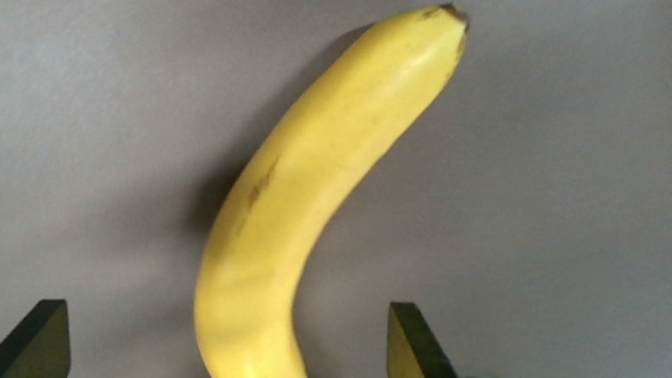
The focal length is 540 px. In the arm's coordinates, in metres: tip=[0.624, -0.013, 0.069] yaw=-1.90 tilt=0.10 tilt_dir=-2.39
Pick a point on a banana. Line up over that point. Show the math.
Banana: at (300, 205)
Where the gripper would land: (225, 278)
Error right in the picture ~ 0.028 m
Error up in the picture ~ 0.029 m
Picture right, in the arm's axes = (cos(yaw), sin(yaw)) = (cos(-1.90), sin(-1.90)) = (-0.323, -0.946)
Picture up, in the arm's axes = (-sin(yaw), cos(yaw)) = (0.946, -0.323)
Move = error right * picture right + error up * picture up = 0.028 * (-0.323, -0.946) + 0.029 * (0.946, -0.323) = (0.018, -0.036) m
Target = tip + move = (0.624, -0.013) + (0.018, -0.036) = (0.642, -0.049) m
Distance to move = sqrt(0.018**2 + (-0.036)**2) = 0.040 m
Lined up already (within 0.02 m)? 0.040 >= 0.02, so no
